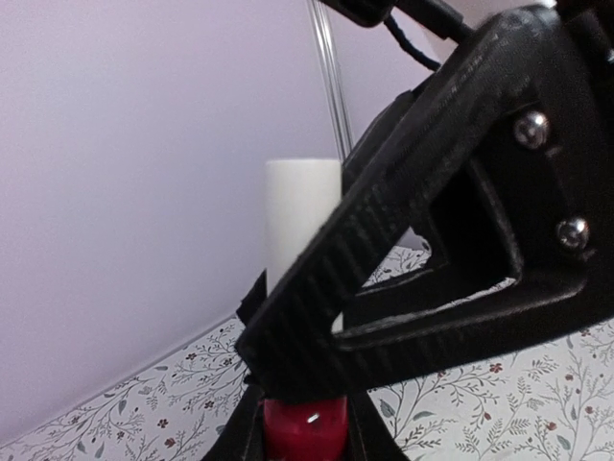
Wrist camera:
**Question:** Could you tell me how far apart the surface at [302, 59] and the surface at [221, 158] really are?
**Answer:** ~319 mm

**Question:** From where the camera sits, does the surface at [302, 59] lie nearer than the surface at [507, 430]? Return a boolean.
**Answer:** false

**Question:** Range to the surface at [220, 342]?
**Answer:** ~537 mm

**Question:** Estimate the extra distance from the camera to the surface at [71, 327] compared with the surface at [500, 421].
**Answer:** ~146 mm

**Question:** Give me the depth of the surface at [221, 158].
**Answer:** ~588 mm

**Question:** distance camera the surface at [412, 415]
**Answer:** ~326 mm

